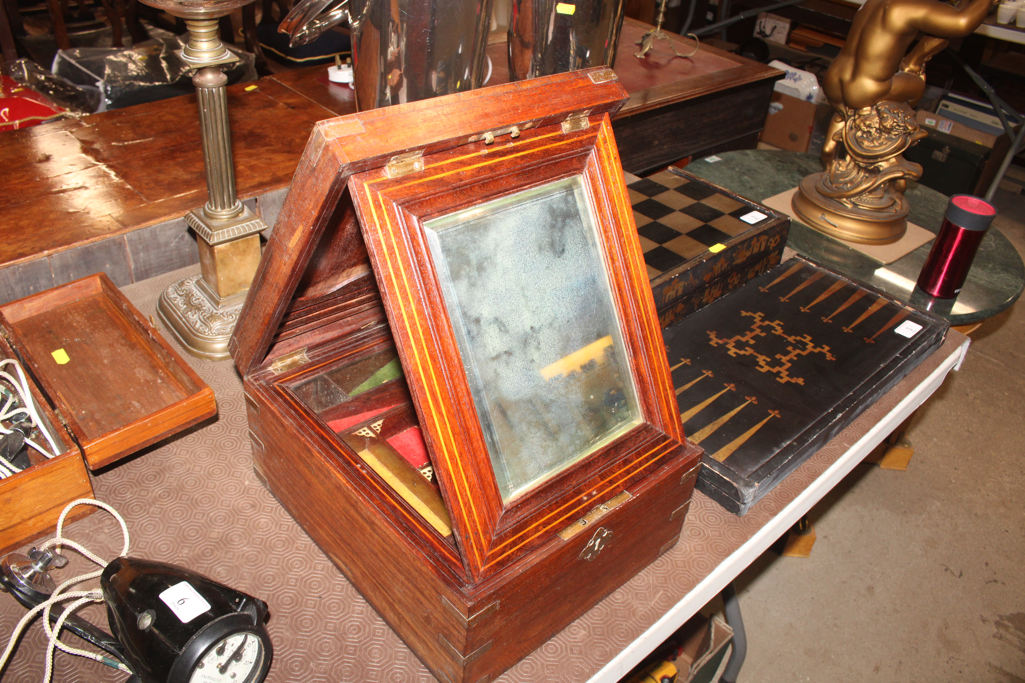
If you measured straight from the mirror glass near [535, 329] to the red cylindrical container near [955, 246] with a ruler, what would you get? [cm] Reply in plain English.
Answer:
77.9 centimeters or so.
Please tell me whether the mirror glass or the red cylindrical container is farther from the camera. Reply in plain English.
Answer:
That's the red cylindrical container.
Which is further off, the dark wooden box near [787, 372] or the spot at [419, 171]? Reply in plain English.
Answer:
My answer is the dark wooden box near [787, 372].
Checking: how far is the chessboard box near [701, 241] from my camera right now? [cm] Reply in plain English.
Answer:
I'd estimate 123.7 centimeters.
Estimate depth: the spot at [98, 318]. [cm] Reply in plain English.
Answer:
112.3 centimeters from the camera.
